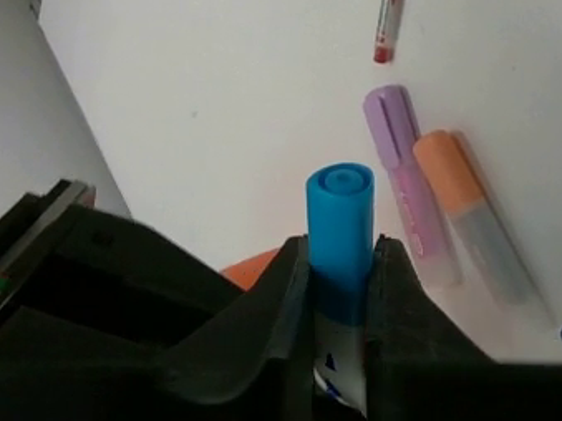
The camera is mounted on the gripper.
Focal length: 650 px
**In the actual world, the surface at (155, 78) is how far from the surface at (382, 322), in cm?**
53.9 cm

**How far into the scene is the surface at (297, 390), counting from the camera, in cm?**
8.8 cm

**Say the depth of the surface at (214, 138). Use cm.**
54.5 cm

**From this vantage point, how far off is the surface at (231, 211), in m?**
0.561 m

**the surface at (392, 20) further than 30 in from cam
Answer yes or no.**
no

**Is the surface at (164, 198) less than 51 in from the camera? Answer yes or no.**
yes

